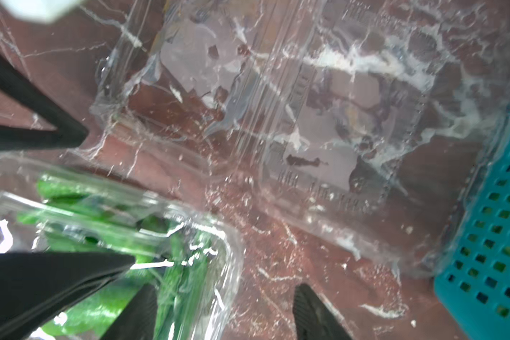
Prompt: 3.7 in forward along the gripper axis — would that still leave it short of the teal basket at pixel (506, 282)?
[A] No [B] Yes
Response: A

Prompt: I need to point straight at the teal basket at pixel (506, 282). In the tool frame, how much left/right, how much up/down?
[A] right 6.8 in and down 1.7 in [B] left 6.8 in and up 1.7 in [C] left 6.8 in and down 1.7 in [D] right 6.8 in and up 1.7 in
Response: A

